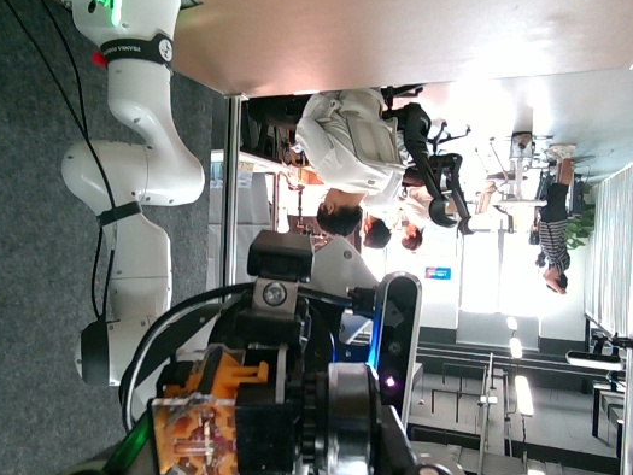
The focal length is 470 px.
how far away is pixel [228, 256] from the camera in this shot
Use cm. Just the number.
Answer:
157.0
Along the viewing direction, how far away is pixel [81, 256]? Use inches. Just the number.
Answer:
40.6
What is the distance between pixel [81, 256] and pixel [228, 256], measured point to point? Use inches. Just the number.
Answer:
23.1
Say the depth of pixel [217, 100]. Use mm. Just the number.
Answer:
1531
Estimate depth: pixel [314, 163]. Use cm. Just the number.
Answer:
229.7
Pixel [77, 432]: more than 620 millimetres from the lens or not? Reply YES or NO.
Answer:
YES
